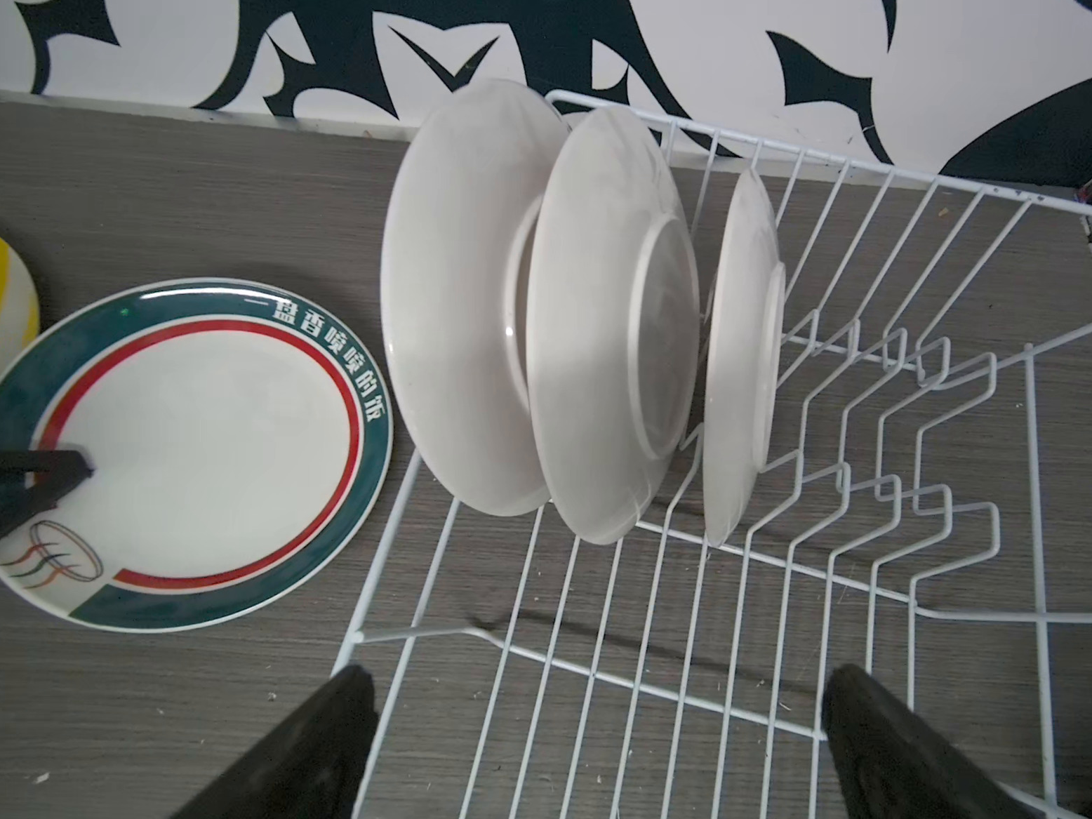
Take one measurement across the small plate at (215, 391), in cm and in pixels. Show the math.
Physical span ≈ 21.7 cm
Edge pixels: (164, 283), (204, 624)
Span in pixels = √((204 − 164)² + (624 − 283)²) = 343 px
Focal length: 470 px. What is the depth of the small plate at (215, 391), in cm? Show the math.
Depth = focal length × physical span ÷ span in pixels = 470 × 21.7 ÷ 343 = 29.7 cm
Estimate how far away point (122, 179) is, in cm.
39.7
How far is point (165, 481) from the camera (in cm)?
31.0
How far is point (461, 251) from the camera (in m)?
0.18
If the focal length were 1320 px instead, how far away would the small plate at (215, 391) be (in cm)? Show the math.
Depth = focal length × physical span ÷ span in pixels = 1320 × 21.7 ÷ 343 = 83.5 cm
